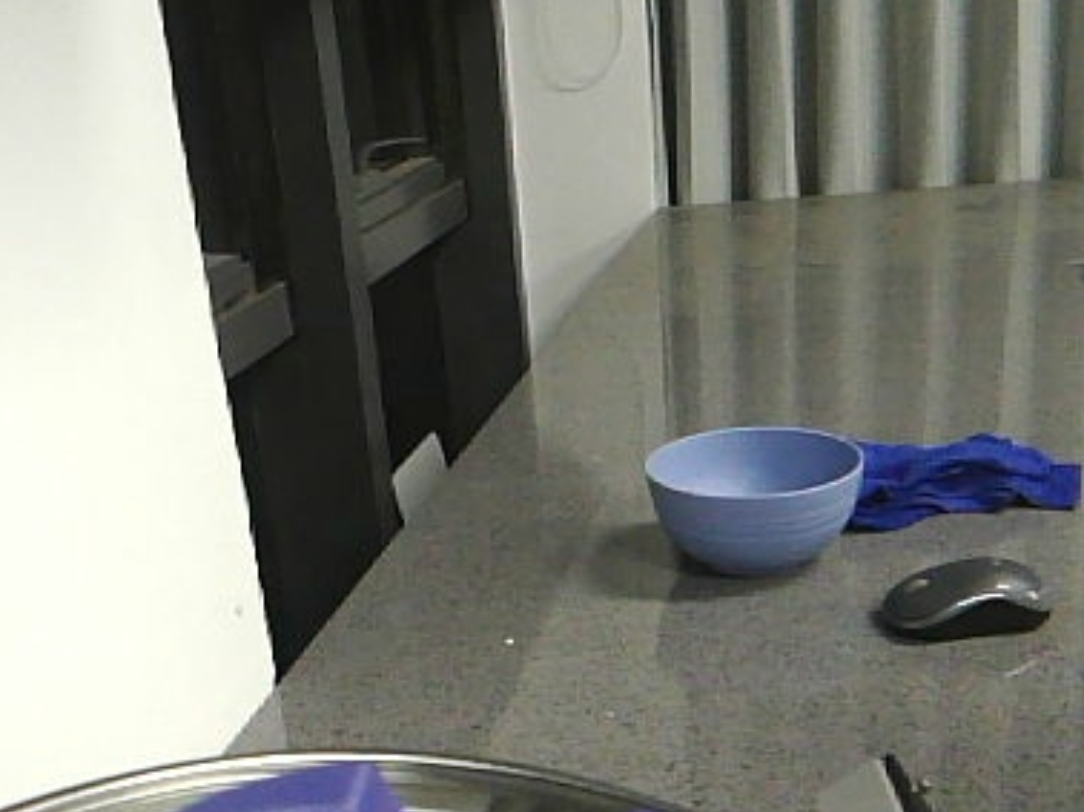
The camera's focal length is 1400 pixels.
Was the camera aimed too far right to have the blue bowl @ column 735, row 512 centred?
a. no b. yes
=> a
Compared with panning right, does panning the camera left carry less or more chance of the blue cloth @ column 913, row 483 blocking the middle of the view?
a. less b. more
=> a
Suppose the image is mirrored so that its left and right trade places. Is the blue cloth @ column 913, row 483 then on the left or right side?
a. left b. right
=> a
